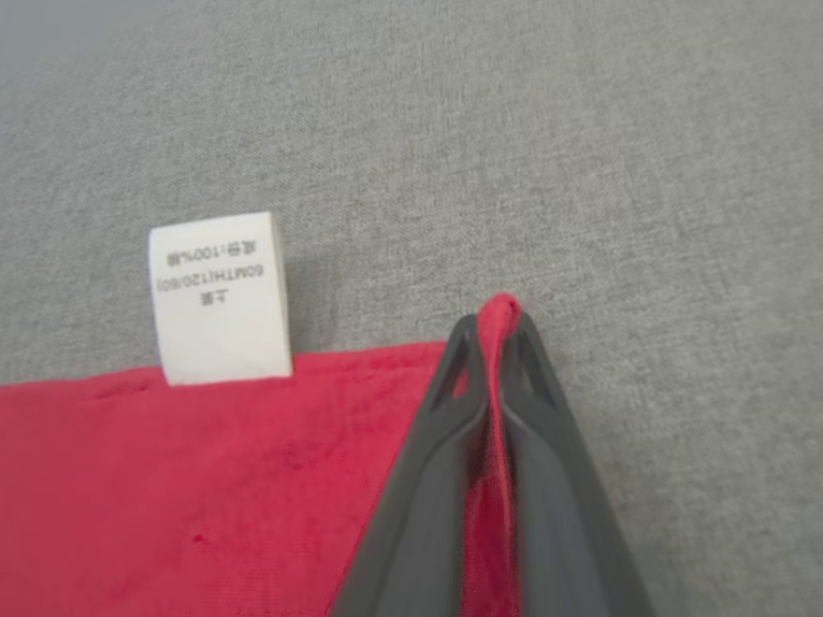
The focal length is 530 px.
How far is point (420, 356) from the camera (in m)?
0.10
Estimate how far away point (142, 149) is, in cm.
16.7
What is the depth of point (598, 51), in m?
0.14
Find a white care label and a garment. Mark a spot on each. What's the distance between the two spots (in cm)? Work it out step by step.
White care label: pixel (212, 256), depth ≈ 10.3 cm
Garment: pixel (116, 498), depth ≈ 9.7 cm
Difference across the image ≈ 4.8 cm
Depth difference = 10.3 − 9.7 = 0.6 cm
Total distance = √(difference across the image² + depth difference²) = √(4.8² + 0.6²) = 4.8 cm
